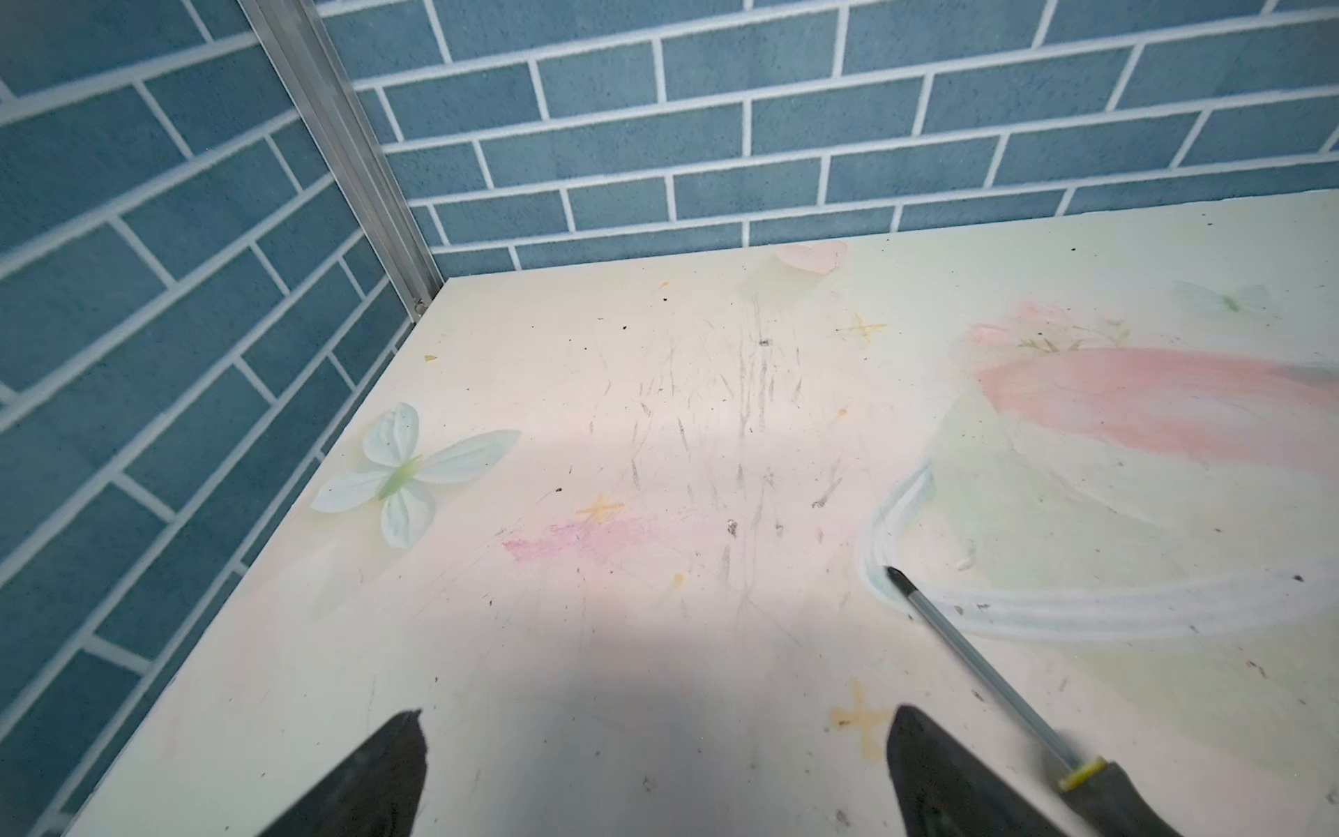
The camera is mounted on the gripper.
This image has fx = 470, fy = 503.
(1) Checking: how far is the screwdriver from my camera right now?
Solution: 0.133 meters
